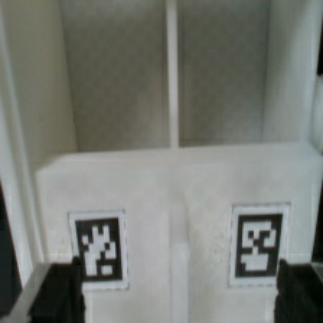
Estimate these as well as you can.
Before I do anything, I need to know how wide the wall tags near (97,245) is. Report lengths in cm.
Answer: 2.3
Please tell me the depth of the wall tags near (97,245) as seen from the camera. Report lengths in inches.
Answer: 4.0
